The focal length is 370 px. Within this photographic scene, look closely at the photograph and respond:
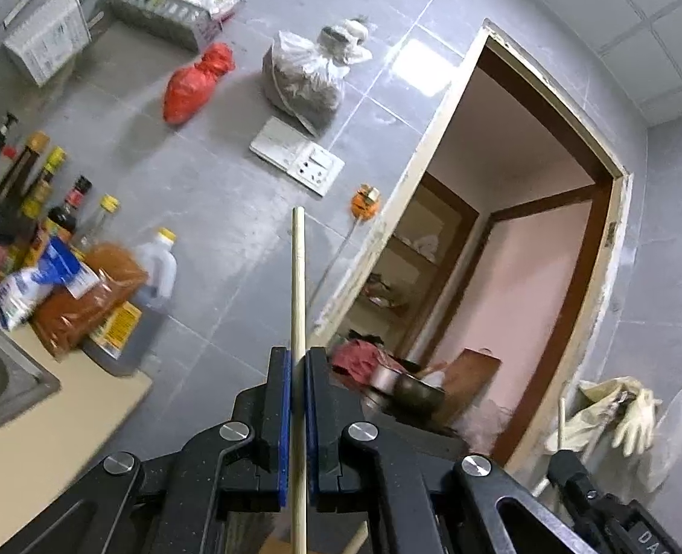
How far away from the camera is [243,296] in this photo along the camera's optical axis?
25.97 inches

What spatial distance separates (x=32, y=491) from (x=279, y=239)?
0.571m

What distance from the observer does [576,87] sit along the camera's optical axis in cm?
94.5

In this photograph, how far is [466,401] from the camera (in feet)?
4.507

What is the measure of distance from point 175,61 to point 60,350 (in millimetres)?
602

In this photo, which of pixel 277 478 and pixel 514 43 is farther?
pixel 514 43

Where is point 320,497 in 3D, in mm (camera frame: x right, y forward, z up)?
(-3, 68, -47)

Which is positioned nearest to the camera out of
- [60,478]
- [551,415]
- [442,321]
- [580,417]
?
[60,478]

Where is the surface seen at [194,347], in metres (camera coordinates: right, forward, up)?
(-0.264, 0.632, -0.131)

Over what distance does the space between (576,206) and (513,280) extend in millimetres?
474

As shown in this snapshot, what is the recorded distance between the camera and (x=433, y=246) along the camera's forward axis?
87.26 inches

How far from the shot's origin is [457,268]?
2159mm

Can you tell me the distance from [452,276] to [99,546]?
223.0cm

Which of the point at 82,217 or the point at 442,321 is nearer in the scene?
the point at 82,217

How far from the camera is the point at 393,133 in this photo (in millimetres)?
750

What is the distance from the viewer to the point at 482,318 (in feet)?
5.673

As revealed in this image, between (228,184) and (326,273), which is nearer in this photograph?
(228,184)

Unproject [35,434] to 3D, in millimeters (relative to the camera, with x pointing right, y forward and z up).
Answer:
(-294, 249, -163)

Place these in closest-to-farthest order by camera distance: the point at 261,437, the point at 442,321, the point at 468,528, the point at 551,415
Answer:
the point at 468,528
the point at 261,437
the point at 551,415
the point at 442,321

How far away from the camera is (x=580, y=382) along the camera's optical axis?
89.1cm

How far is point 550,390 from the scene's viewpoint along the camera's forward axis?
3.040ft

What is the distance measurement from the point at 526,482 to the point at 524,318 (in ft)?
2.491

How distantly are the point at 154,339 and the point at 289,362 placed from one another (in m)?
0.598
